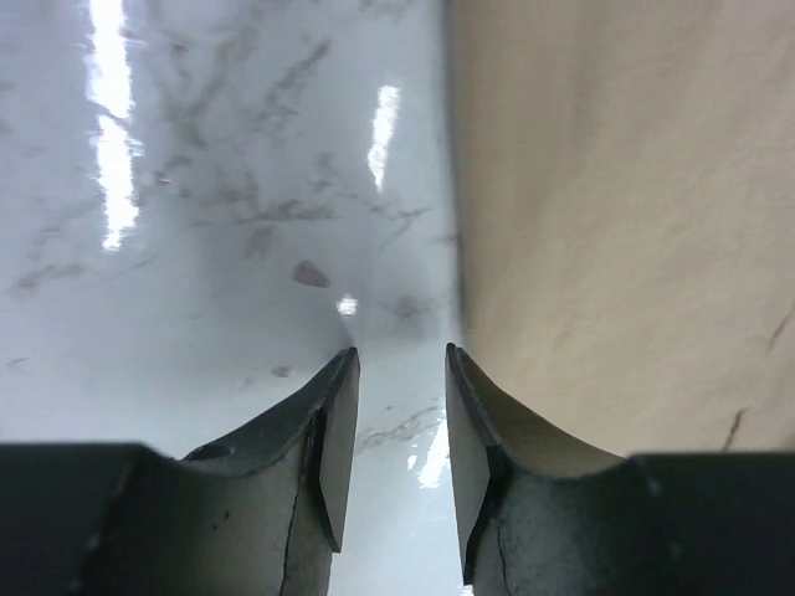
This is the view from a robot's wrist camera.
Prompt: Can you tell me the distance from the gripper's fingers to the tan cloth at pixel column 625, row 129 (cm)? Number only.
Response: 9.3

